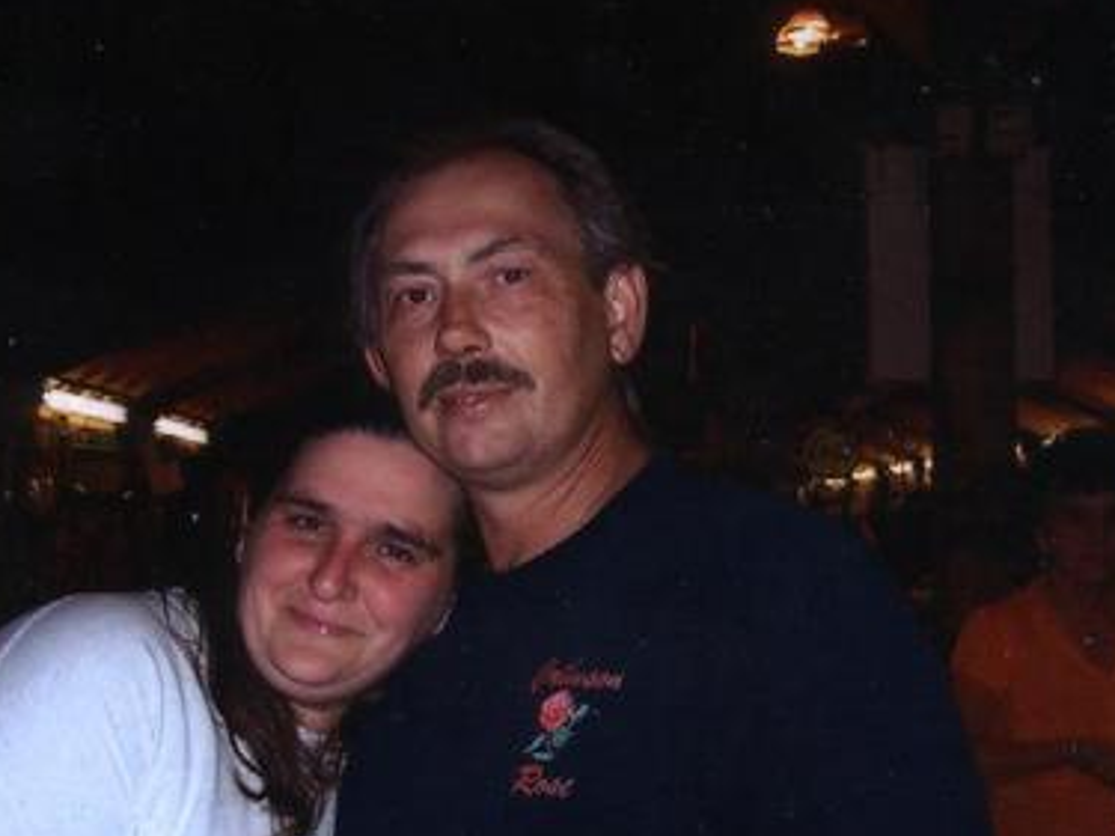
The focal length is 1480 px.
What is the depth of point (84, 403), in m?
2.854
